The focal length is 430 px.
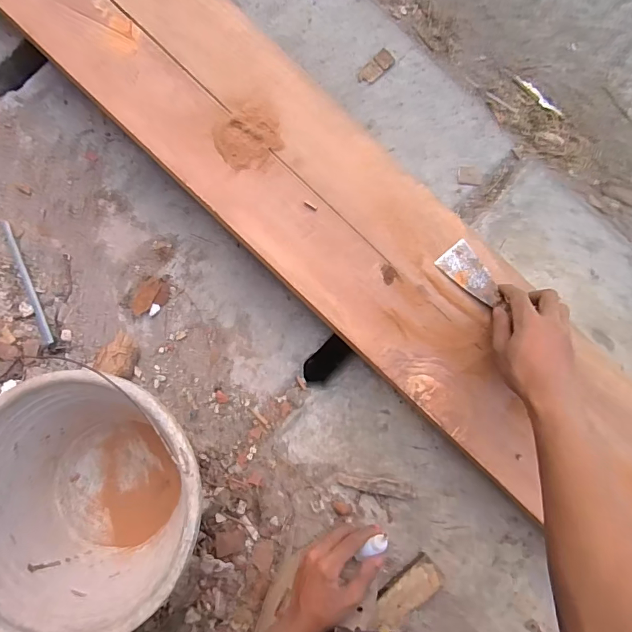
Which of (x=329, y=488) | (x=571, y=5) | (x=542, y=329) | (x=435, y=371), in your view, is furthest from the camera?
(x=571, y=5)

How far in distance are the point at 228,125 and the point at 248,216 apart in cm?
12.0

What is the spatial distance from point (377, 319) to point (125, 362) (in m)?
0.35

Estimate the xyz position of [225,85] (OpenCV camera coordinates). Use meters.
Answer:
(-0.115, -0.292, 0.554)

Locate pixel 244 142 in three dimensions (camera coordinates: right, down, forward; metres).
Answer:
(-0.091, -0.219, 0.550)

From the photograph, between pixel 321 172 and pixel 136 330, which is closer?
pixel 321 172

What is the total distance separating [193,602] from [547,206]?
73.5 cm

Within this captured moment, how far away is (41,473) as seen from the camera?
529 mm

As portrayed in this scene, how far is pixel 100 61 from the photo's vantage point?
552 mm

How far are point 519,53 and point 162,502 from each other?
83.6 centimetres

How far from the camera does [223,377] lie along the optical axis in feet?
1.97

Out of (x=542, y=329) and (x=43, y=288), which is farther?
(x=43, y=288)

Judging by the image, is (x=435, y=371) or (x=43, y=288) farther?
(x=43, y=288)

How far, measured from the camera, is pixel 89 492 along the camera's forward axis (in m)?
0.56

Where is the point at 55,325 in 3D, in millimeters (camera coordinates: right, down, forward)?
(-366, 14, 592)

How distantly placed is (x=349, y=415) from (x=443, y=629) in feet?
1.08

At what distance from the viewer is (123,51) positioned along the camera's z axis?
55.5cm

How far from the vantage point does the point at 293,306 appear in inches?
24.25

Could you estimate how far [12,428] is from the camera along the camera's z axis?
453 millimetres

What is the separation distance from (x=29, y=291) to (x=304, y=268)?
0.39 m

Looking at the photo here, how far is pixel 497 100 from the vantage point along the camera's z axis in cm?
64.8

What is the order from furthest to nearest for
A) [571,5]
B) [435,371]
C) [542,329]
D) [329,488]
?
[571,5]
[329,488]
[435,371]
[542,329]

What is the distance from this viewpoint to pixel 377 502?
1.943 ft
